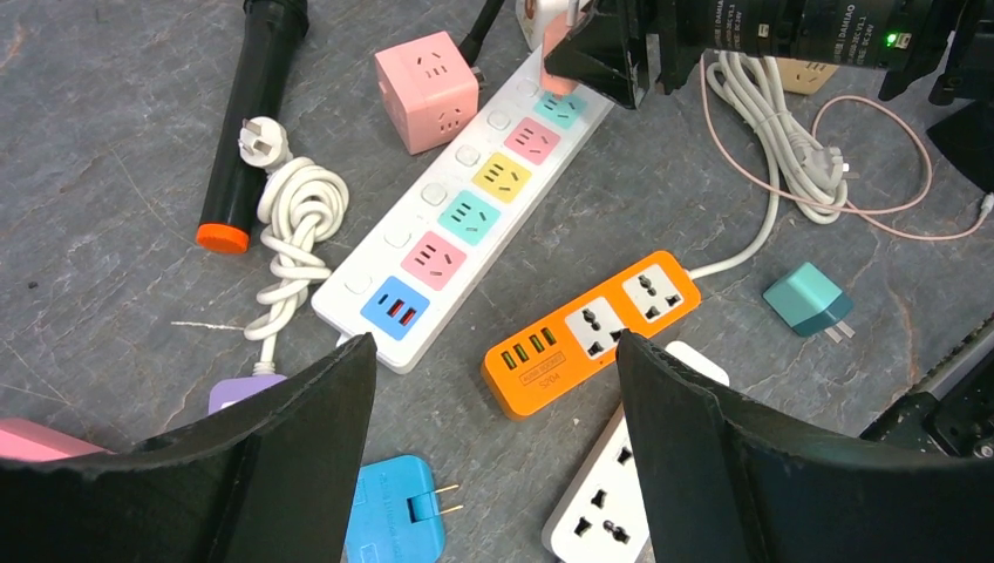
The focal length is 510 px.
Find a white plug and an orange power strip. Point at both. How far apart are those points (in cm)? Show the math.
White plug: pixel (264, 146), depth ≈ 34.6 cm
Orange power strip: pixel (560, 351), depth ≈ 33.4 cm
Offset in the image plane ≈ 24.5 cm
Depth offset = 34.6 - 33.4 = 1.2 cm
Straight-line distance = sqrt(offset in the image plane^2 + depth offset^2) = sqrt(24.5^2 + 1.2^2) = 24.5 cm
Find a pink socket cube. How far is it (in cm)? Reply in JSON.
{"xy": [429, 88], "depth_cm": 36.5}
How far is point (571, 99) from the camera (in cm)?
41.1
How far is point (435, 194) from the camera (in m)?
0.367
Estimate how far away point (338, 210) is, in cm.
36.6
